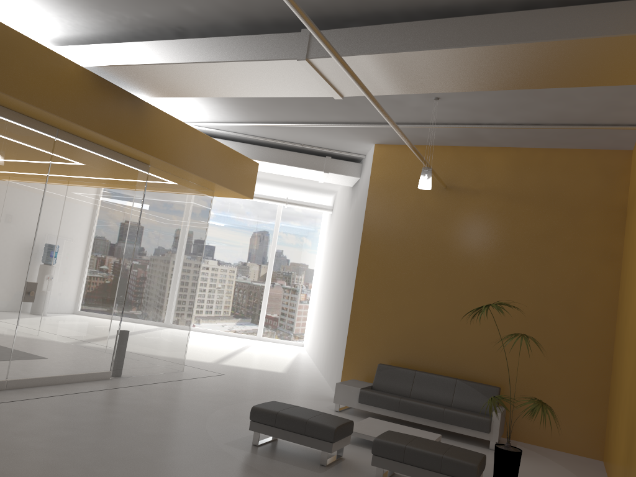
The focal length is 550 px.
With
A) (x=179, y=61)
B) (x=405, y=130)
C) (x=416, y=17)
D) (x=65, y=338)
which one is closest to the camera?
(x=416, y=17)

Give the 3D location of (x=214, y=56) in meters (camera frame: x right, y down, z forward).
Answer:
(-1.13, -1.99, 6.01)

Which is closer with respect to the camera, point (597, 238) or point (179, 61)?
point (179, 61)

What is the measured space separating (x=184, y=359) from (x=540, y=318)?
5.99 metres

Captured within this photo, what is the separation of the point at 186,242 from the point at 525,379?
19.4ft

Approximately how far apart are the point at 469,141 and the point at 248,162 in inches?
155

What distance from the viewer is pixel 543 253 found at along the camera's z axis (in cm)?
844

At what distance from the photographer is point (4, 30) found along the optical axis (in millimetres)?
5729

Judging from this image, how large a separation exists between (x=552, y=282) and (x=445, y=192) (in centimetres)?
220

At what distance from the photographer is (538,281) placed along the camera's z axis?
27.6 ft

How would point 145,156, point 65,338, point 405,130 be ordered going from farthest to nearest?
point 405,130 > point 145,156 > point 65,338

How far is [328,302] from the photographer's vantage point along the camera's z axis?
1289 cm

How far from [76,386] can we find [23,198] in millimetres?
2617

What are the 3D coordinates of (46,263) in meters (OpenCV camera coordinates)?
(-3.47, 0.31, 7.04)

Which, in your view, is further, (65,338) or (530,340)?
(530,340)

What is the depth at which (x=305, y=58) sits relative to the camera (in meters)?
5.51

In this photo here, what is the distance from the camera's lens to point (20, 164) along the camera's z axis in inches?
259

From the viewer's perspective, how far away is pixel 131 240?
329 inches

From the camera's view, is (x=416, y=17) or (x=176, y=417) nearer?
(x=416, y=17)

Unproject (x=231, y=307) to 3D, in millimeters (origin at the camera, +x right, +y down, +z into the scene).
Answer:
(-2720, 2174, 17294)

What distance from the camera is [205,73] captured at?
638 centimetres

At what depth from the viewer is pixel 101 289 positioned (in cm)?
790

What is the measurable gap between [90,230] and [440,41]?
17.3ft
